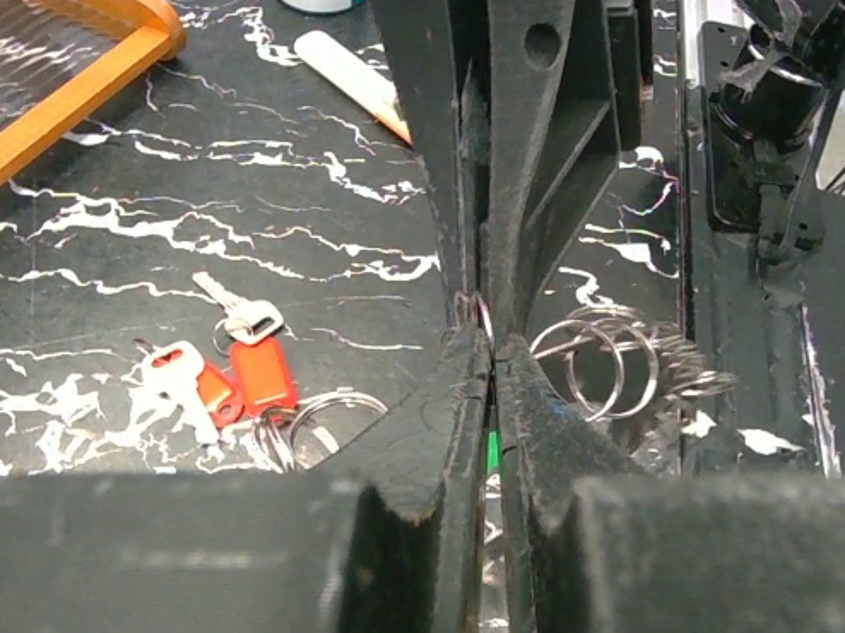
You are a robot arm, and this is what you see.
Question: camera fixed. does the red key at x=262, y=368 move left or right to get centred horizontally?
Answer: right

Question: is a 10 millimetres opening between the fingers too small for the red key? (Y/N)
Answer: Y

